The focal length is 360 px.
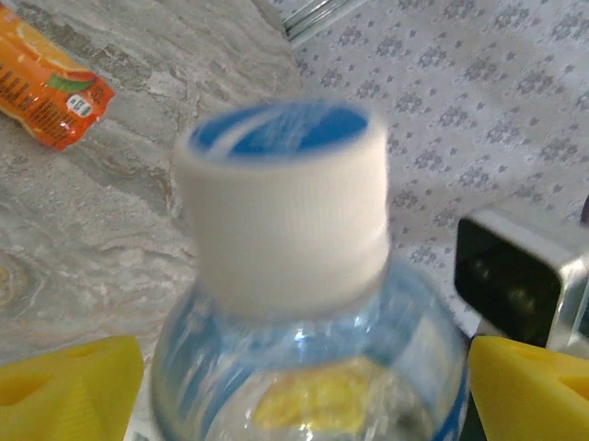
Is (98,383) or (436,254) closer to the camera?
(98,383)

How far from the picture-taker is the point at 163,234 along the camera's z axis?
0.346m

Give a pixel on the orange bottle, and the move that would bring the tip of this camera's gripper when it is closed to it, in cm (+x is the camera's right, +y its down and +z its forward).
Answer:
[46,83], offset (-16.9, -12.7, 14.4)

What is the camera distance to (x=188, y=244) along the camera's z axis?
1.204 ft

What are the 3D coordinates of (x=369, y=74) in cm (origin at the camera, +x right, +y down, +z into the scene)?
(14.0, -29.1, 71.5)

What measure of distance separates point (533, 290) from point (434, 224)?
0.599 meters

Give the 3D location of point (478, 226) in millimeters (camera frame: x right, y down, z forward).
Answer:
(64, 2, 129)

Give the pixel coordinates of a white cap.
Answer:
(285, 211)

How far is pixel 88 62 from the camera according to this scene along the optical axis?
1.087 feet

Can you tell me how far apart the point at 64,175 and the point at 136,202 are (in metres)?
0.062

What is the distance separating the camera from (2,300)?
231mm

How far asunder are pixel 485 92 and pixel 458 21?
13.3 centimetres

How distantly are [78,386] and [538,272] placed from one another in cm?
12.4

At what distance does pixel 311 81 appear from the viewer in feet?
2.560

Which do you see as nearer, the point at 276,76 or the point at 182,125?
the point at 182,125

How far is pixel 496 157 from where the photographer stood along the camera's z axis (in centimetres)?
61.9

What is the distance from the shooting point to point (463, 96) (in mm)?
633

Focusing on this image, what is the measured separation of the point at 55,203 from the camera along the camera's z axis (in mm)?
274
